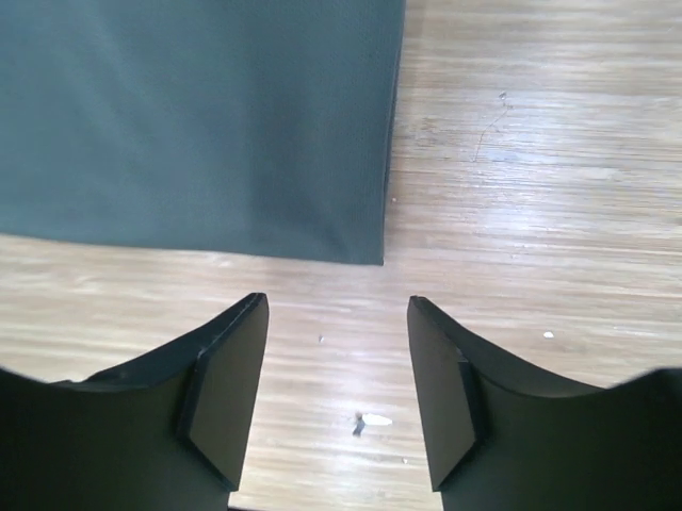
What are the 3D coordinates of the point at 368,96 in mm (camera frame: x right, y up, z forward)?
(10, 63, 165)

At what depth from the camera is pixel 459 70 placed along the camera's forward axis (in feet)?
0.521

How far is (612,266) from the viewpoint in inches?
7.25

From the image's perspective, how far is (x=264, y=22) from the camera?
15.8 cm

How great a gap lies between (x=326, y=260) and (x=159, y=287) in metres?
0.090

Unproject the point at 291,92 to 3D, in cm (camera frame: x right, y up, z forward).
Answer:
(-2.1, 6.6, 16.8)

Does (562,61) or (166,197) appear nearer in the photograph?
(562,61)

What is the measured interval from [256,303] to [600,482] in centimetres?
10.5

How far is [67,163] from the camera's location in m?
0.190

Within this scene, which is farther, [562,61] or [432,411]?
[562,61]

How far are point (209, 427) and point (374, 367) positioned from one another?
0.142 m

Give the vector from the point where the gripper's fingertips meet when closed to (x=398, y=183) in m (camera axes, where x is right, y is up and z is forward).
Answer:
(0.027, 0.049, 0.030)

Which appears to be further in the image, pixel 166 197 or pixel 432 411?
pixel 166 197

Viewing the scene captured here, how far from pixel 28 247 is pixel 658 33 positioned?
0.958ft

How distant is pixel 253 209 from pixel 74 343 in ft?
0.465

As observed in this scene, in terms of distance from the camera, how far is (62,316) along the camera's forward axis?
9.03 inches

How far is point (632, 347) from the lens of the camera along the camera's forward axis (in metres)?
0.199

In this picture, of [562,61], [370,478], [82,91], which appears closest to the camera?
[562,61]

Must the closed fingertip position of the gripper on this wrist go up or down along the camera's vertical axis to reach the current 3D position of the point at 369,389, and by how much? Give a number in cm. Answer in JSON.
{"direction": "down", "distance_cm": 5.5}

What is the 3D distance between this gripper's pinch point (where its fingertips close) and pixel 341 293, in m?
0.055

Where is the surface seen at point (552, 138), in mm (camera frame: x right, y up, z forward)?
(84, 46, 165)

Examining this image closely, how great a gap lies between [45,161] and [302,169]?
12.1 cm

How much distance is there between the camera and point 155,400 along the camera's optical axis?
0.063 m

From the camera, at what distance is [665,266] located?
0.595 ft

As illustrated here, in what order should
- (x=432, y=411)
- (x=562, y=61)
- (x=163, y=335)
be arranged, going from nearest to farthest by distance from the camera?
(x=432, y=411)
(x=562, y=61)
(x=163, y=335)

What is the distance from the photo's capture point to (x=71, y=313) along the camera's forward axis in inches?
8.96

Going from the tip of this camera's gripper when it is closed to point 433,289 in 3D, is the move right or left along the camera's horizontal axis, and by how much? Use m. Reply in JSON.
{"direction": "right", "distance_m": 0.046}
